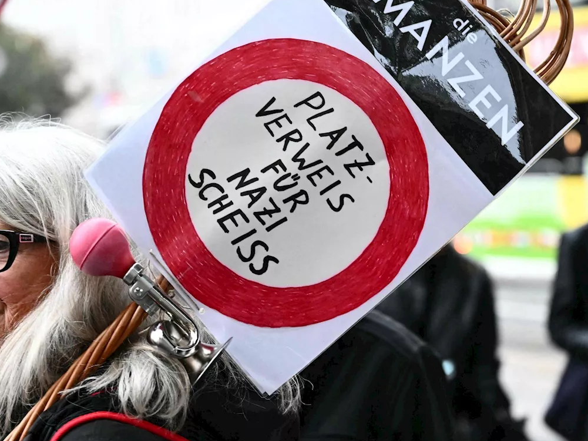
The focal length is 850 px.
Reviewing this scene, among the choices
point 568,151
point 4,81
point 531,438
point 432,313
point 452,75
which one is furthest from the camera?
point 4,81

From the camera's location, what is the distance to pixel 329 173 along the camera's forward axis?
127cm

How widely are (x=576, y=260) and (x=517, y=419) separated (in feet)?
2.48

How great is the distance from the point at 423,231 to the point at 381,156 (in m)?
0.13

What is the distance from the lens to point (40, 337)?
4.47 feet

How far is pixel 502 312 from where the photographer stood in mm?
10366

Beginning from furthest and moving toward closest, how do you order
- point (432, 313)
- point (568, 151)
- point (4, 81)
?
1. point (4, 81)
2. point (568, 151)
3. point (432, 313)

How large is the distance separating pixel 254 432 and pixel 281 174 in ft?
1.27

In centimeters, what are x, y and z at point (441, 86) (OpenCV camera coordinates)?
(22, -20, 126)

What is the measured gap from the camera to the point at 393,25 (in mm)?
1274

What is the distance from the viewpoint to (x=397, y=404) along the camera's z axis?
1.82 meters

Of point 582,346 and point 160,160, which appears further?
point 582,346

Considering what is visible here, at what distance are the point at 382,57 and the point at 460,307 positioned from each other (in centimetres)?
199

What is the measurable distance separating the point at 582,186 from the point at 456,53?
10.0 m

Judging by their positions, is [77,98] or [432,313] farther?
[77,98]

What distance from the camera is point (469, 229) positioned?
12018 millimetres

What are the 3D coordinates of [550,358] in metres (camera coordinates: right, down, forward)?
(2.54, 1.37, 8.47)

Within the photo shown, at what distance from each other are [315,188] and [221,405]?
0.35 meters

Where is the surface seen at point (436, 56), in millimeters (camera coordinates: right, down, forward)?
(211, -243, 1265)

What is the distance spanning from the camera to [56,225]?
4.74ft

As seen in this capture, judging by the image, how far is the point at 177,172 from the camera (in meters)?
1.27

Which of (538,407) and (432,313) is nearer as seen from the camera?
(432,313)

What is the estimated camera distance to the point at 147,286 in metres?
1.25
